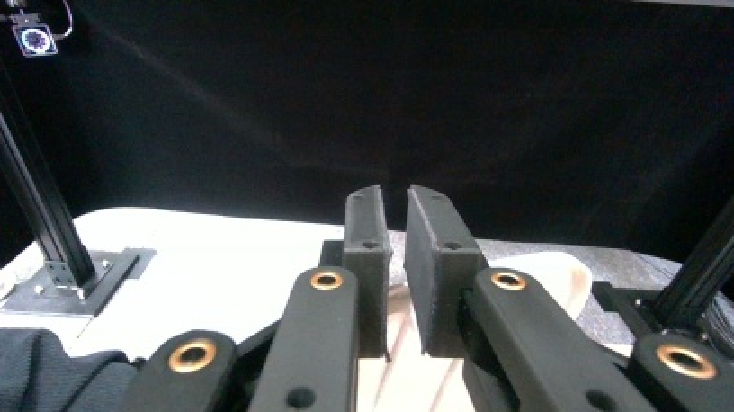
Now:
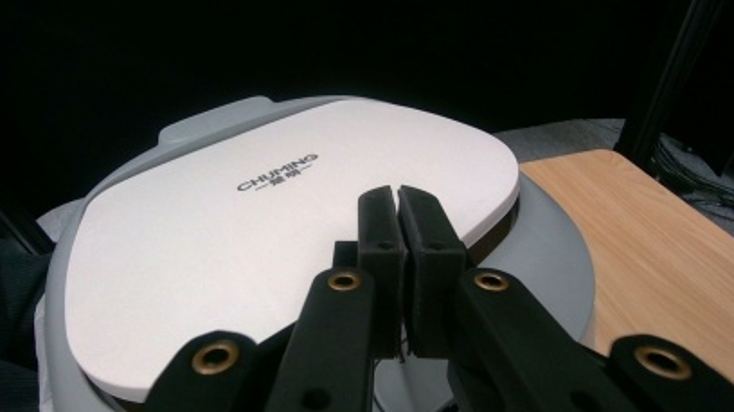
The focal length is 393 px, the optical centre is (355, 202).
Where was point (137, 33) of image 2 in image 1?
[220, 77]
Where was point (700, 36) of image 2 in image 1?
out of view
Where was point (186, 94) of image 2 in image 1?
[248, 139]
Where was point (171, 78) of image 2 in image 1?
[239, 122]
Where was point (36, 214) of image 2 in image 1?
[76, 214]
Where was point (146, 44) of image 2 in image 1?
[225, 88]
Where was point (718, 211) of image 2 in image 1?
out of view
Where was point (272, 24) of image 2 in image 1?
[349, 96]
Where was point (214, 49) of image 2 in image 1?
[287, 106]
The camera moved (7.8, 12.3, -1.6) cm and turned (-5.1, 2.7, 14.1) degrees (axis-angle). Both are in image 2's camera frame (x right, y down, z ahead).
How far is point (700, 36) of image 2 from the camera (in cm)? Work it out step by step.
Match in image 1: out of view, so can't triangulate
Estimated depth ≈ 110.1 cm
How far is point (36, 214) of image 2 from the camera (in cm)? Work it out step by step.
Match in image 1: (76, 214)
Lens distortion: small
Corrected for the turn = (76, 214) rotated by (5.1, -2.7, -14.1) degrees = (57, 251)
Disparity in y = 251 − 214 = 37 px
Pixels from centre = 251 − 202 = 49 px
Depth = (focal length × move down − pixels from centre × move ahead) ÷ disparity = (393 × 12.3 − 49 × (-1.6)) ÷ 37 = (4833.9 − (-78.4)) ÷ 37 = 4912.3 ÷ 37 = 132.8 cm
